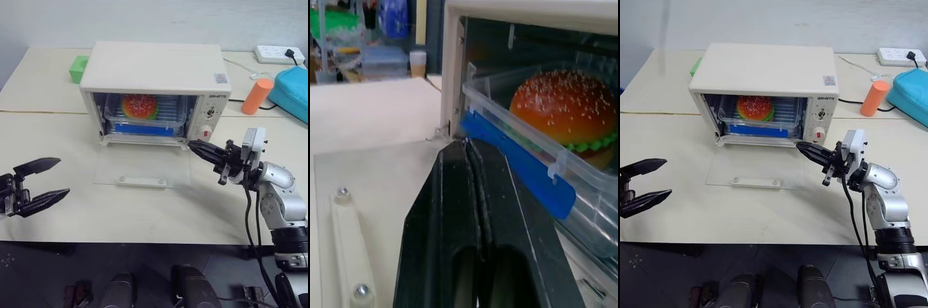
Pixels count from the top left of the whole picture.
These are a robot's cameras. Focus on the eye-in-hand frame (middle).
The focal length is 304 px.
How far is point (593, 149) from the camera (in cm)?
25.1
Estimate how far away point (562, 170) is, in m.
0.229
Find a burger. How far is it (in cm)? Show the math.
Pixel: (565, 105)
Endpoints: (527, 79), (617, 136)
Span in the image = sqrt((617 - 527)^2 + (136 - 79)^2) = 107 px
Actual span ≈ 9.4 cm
Depth = focal length * actual span / span in the image = 304 * 9.4 / 107 = 26.7 cm
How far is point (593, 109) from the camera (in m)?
0.250
